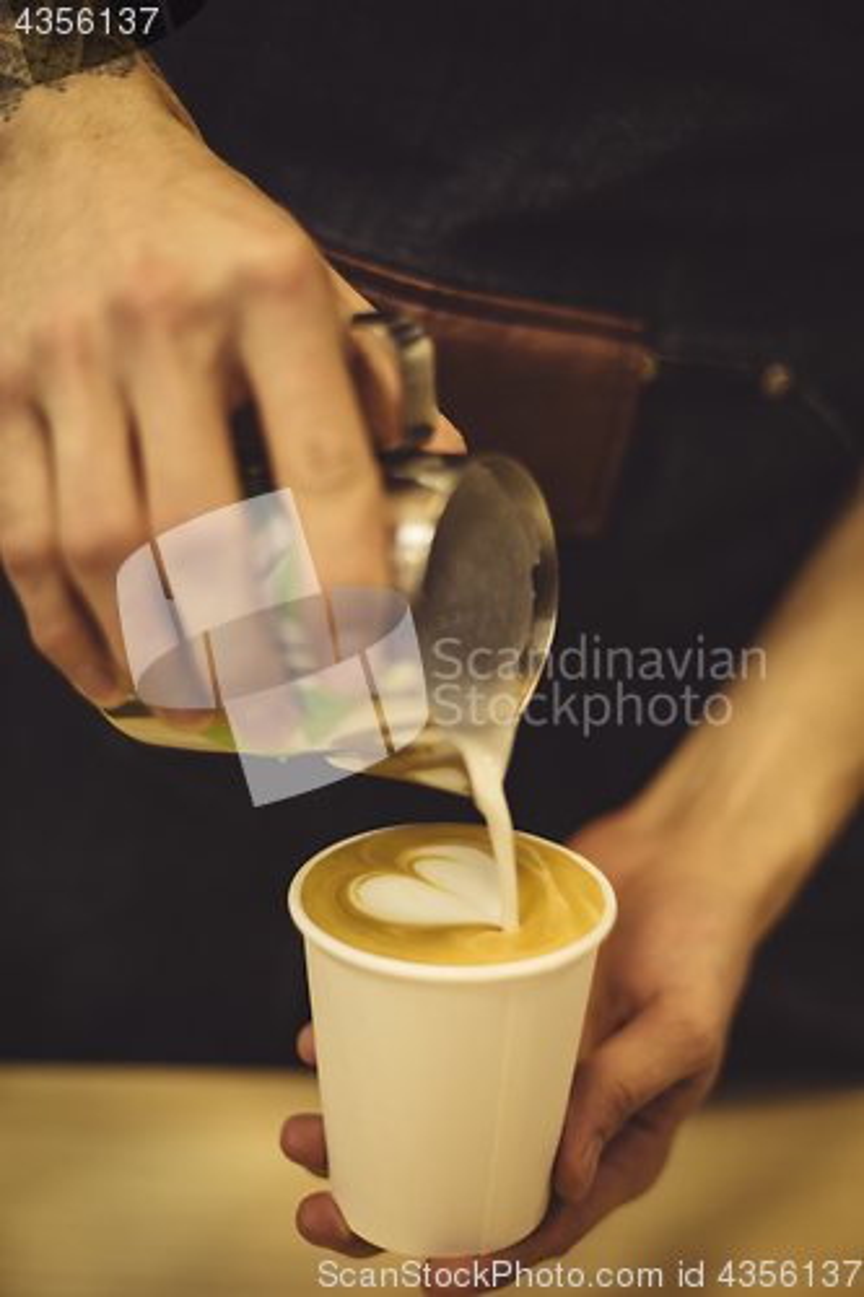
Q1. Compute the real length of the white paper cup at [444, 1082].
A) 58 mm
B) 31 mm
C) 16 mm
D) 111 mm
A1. D)

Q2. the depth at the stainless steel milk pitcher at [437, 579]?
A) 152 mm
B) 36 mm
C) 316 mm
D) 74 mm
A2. C)

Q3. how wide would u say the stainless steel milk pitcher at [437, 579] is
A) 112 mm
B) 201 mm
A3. A)

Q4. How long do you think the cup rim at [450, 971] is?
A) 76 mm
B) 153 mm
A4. A)

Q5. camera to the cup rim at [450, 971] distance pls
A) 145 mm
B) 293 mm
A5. B)

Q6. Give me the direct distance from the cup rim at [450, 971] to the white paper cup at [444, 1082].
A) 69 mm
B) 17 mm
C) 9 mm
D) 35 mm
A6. D)

